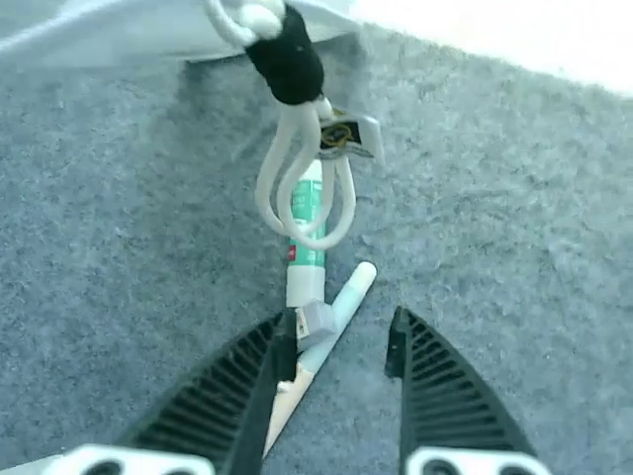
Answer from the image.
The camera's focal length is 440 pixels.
- So how far away from us is the green-and-white tube at (308,257) in this picture?
- About 230 millimeters
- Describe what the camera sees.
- Two black ribbed gripper fingers reach in from the bottom over a grey, felt-like surface. Between and above them are a green-and-white tube, a slim pale pen-like stick and a small whitish block, with a looped white cord bound in black lying over the top of the tube. Something pale and translucent lies along the top left, and the top right corner is very bright.
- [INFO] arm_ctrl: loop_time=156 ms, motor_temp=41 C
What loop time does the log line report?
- 156 ms
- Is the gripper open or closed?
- The gripper is open, with a gap between its two black fingers.
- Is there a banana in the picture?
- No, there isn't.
- Would you say the spot at (416,411) is behind the spot at (616,46), depth-wise, from the camera's view?
- No
